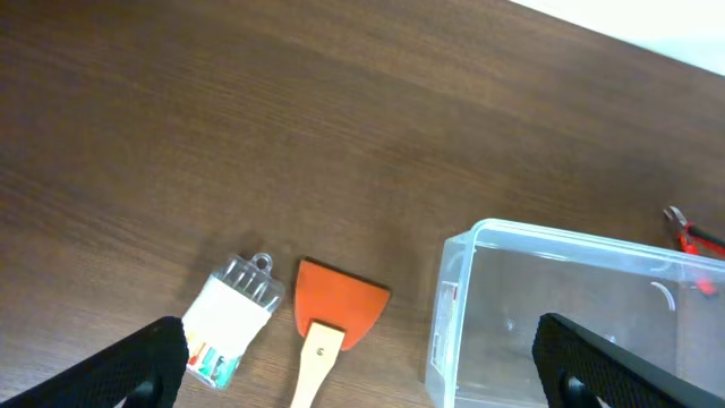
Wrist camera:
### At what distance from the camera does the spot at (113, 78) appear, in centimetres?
38.6

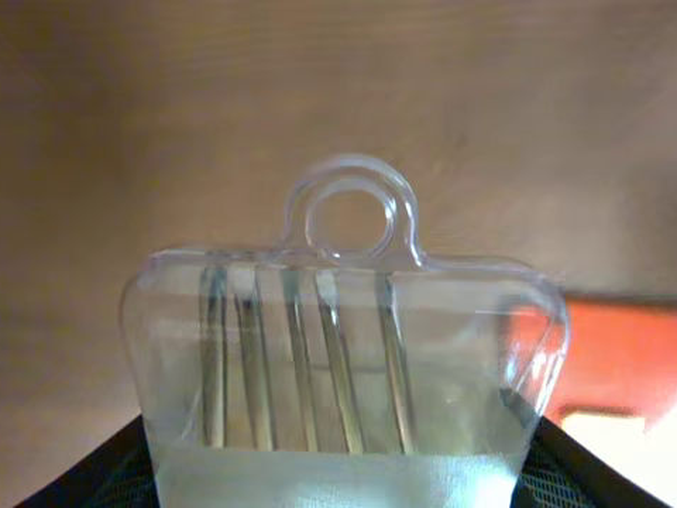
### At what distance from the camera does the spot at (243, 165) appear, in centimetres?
22.0

